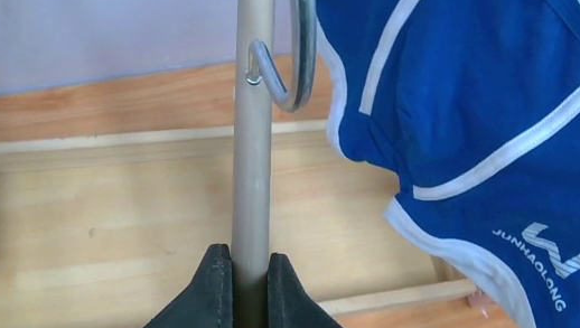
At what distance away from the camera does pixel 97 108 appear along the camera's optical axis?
611mm

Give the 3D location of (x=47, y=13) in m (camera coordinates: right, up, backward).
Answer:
(-0.257, 0.159, -0.505)

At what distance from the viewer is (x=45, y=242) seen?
1.703ft

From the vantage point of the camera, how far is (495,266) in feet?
1.030

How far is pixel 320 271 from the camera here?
1.892 ft

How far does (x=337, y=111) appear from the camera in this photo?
14.53 inches

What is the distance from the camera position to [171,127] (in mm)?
621

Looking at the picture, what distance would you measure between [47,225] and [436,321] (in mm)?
473

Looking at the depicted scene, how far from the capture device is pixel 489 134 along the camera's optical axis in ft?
0.886

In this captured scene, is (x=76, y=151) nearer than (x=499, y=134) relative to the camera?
No

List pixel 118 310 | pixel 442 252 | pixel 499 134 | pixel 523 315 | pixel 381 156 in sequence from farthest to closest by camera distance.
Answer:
1. pixel 118 310
2. pixel 381 156
3. pixel 442 252
4. pixel 523 315
5. pixel 499 134

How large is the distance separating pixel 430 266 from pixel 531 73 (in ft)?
1.325

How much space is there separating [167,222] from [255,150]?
0.461 meters

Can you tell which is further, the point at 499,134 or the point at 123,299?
the point at 123,299

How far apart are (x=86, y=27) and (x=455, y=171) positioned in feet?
1.440

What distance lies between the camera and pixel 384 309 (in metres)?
0.546

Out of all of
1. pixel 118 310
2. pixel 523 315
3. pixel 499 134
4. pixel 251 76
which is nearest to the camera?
pixel 251 76

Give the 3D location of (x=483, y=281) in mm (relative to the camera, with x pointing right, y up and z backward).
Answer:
(130, -80, -330)

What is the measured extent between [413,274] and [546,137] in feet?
1.265

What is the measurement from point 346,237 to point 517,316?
12.19 inches

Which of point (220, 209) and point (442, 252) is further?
point (220, 209)

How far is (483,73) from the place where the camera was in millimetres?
268

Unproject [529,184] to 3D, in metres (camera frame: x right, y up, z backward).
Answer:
(0.124, -0.011, -0.259)
